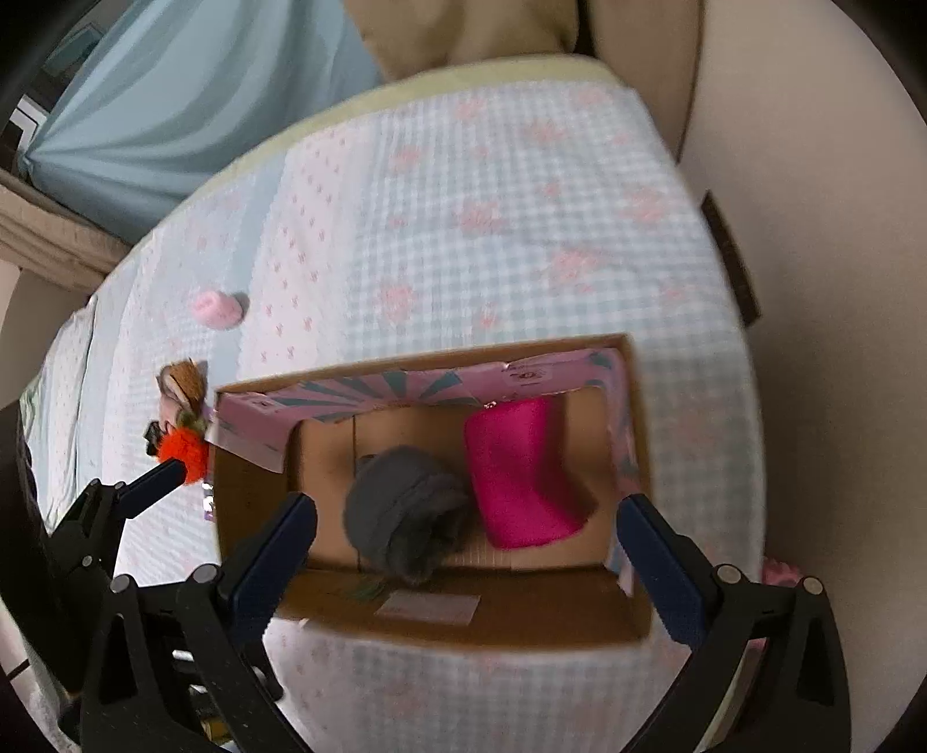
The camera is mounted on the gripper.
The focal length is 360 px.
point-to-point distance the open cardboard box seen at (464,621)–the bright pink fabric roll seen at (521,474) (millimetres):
102
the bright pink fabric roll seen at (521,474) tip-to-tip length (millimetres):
100
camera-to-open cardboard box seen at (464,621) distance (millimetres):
186
